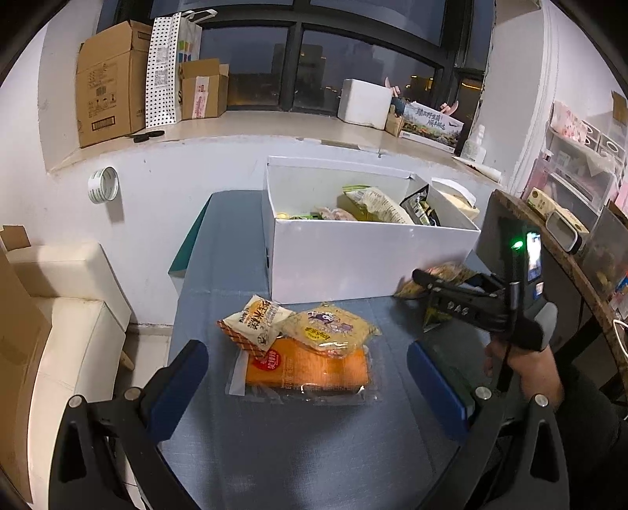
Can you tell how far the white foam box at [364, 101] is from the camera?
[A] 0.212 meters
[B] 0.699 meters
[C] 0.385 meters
B
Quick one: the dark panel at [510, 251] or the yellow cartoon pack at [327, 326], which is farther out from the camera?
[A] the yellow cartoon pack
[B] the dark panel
A
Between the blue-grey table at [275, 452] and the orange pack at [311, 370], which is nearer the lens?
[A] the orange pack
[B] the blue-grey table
B
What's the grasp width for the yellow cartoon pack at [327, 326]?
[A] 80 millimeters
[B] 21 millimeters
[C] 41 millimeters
A
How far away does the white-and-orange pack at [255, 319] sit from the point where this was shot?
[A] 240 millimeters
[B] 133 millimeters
A
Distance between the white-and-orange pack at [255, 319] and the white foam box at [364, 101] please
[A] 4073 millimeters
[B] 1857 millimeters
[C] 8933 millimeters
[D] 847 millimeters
D
